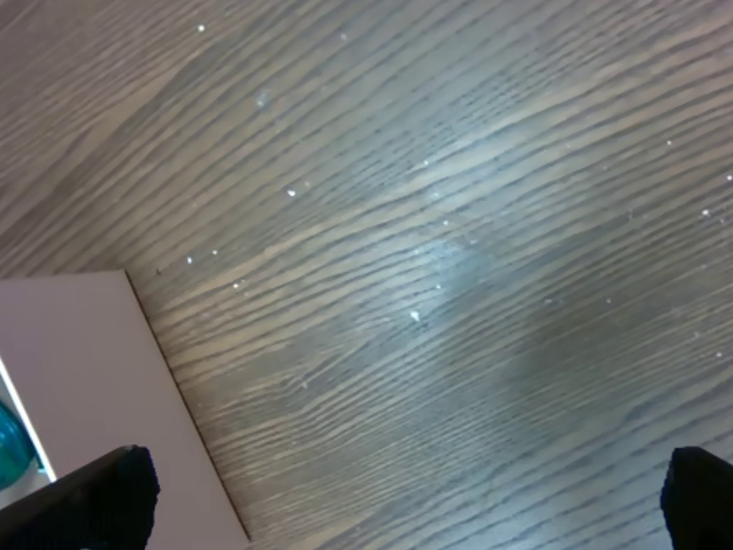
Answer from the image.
### How far does the camera sit from the spot at pixel [91, 241]? Give it in metres. Return JSON.
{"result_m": 0.346}

### In this photo, does the spot at pixel [74, 121] lie less than 0.24m from the point the shot was taken from? Return JSON.
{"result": false}

### If I'm looking through this camera, how far away is the spot at pixel [644, 340]? Give it in metres. Return JSON.
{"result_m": 0.267}

